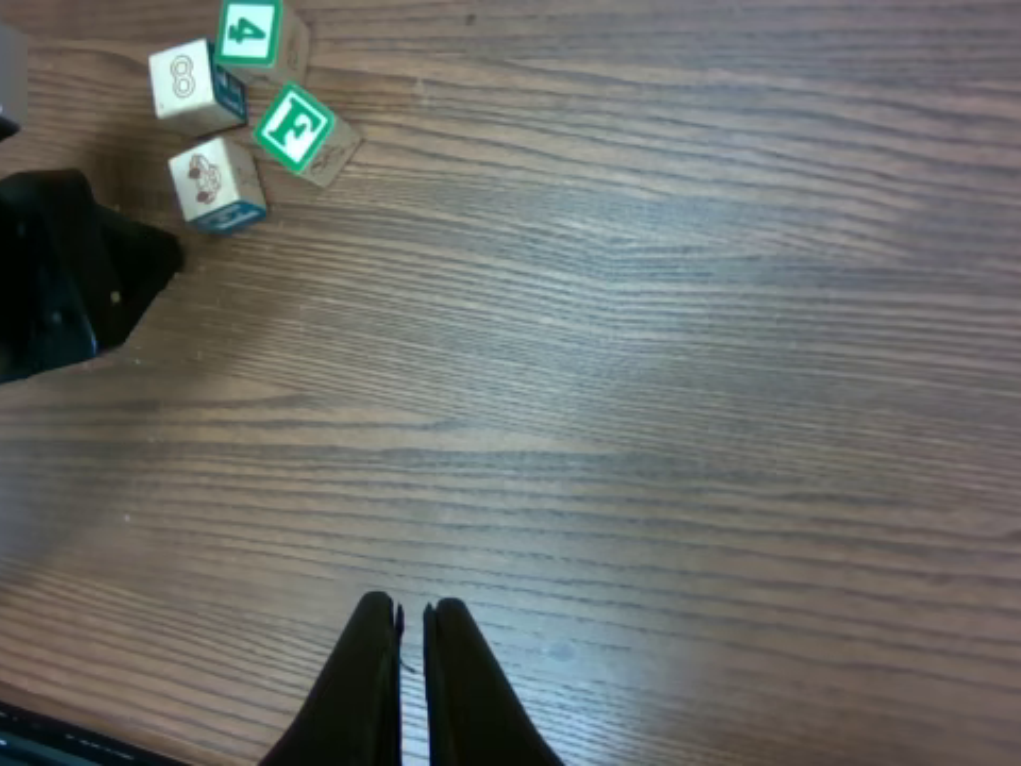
open gripper how much for the green-framed picture cube located at column 305, row 137? Round it. Reply in plain English. Answer: 4 centimetres wide.
Please work out how wide the blue-faced cube located at column 220, row 194 is. Round it. Reply in plain English. Answer: It's about 4 centimetres across.
